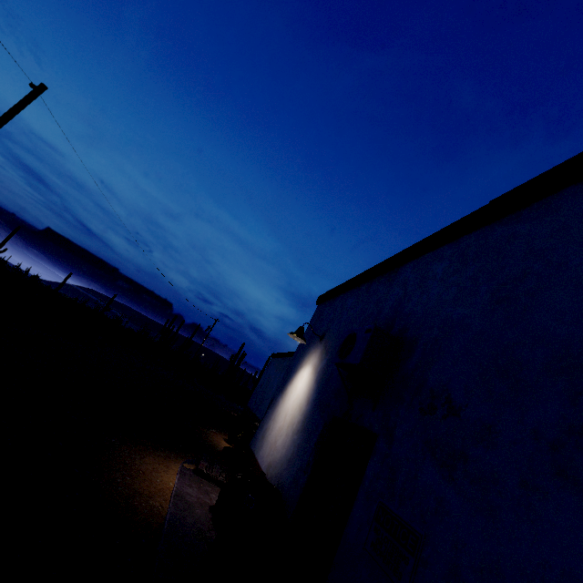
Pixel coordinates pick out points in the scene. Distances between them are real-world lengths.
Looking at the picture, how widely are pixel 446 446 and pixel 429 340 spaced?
1.16 m

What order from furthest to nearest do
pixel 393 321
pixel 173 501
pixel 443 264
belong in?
pixel 173 501 > pixel 393 321 > pixel 443 264

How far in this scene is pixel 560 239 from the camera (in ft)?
7.86

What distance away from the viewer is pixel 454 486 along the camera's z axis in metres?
2.09

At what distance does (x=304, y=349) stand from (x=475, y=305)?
4.81 metres

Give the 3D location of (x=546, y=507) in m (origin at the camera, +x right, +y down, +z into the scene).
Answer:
(1.38, 1.17, 1.58)

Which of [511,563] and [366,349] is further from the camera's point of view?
[366,349]

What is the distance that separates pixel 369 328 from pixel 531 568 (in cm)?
238

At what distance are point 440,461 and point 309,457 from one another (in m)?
2.32

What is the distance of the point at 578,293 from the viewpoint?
2.03 meters

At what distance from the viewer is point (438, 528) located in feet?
6.64

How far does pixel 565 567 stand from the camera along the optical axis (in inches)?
55.1

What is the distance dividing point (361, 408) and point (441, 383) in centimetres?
124

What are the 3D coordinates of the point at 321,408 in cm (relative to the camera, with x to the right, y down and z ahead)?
(47, 187, 466)

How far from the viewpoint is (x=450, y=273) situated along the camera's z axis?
350cm

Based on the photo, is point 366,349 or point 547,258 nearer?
point 547,258

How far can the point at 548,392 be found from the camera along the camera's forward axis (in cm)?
187

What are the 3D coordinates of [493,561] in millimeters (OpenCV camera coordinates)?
(1148, 1536, 1658)

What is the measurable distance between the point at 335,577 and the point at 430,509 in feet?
3.98

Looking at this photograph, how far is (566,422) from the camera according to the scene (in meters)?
1.70

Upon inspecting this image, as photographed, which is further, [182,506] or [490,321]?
[182,506]

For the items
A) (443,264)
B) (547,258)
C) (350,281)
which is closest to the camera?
(547,258)

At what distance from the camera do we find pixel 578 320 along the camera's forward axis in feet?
6.36
